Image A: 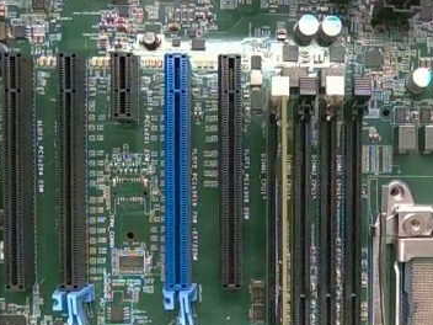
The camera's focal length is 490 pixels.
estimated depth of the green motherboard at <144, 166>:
0.196 m
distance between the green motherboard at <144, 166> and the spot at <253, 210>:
0.046 m
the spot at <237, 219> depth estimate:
0.191 m
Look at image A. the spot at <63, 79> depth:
0.192 m
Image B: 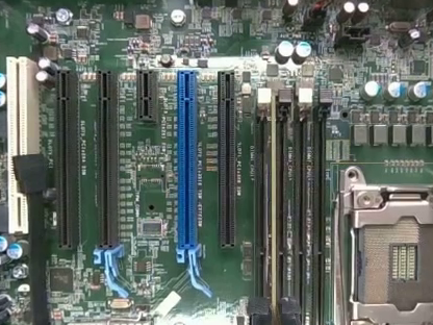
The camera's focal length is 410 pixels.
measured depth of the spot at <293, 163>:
0.215 m
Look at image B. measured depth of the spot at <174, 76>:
0.219 m
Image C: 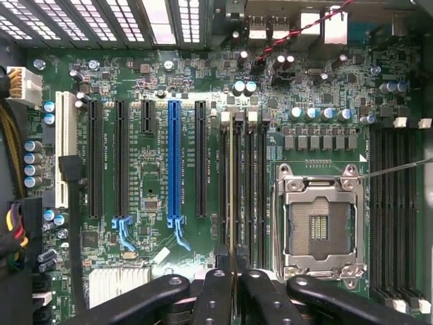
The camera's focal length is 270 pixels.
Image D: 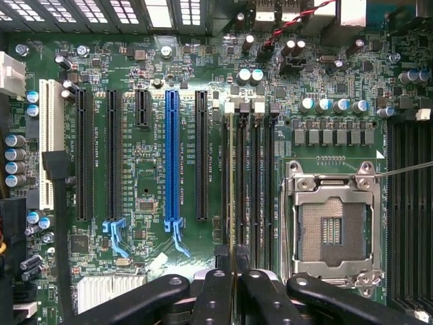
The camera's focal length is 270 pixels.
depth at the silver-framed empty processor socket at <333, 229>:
0.196 m
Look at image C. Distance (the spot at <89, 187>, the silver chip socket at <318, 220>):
0.182 m
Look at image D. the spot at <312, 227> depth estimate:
0.194 m
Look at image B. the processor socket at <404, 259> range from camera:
0.212 m
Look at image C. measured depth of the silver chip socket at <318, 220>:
0.215 m
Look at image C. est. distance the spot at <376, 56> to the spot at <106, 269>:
0.280 m
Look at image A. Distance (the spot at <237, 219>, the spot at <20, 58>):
0.102 m
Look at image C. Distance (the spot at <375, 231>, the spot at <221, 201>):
0.129 m
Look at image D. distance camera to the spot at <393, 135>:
0.197 m
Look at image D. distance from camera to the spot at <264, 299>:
0.085 m
